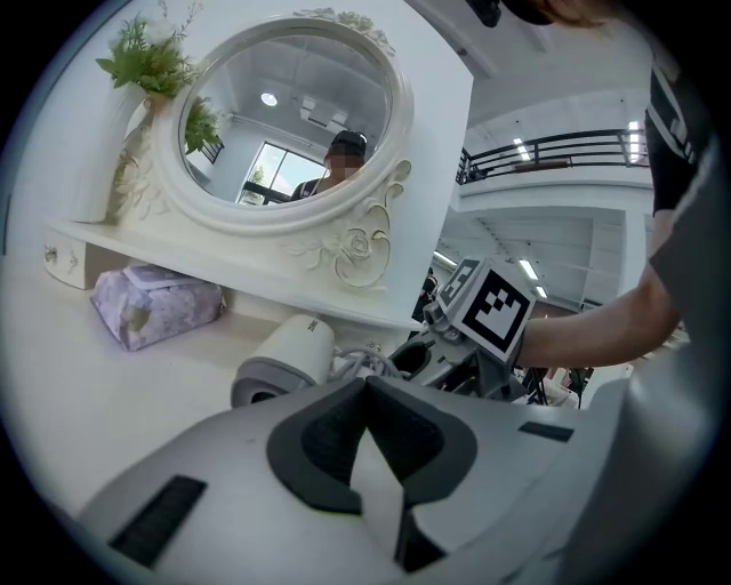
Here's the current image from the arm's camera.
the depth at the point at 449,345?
14.5 cm or so.
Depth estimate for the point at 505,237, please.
Its depth is about 283.2 cm.
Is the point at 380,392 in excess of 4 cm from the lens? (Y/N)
Y
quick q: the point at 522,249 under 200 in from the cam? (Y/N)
Y
